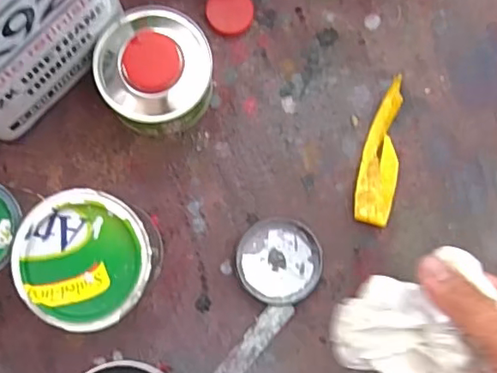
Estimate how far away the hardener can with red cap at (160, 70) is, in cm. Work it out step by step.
Endpoints: (155, 4), (154, 133)
Actual size: about 11.3 cm
Size in the image = sqrt((155 - 154)^2 + (133 - 4)^2) = 129 px
Focal length: about 580 px
Depth = focal length * actual size / size in the image = 580 * 11.3 / 129 = 50.8 cm
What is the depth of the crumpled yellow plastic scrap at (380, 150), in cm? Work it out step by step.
Endpoints: (397, 74), (372, 226)
Actual size: about 14.4 cm
Size in the image = sqrt((397 - 372)^2 + (226 - 74)^2) = 154 px
Depth = focal length * actual size / size in the image = 580 * 14.4 / 154 = 54.2 cm
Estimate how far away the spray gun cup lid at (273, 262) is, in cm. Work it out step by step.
Endpoints: (235, 262), (323, 262)
Actual size: about 8.1 cm
Size in the image = 323 - 235 = 88 px
Depth = focal length * actual size / size in the image = 580 * 8.1 / 88 = 53.4 cm
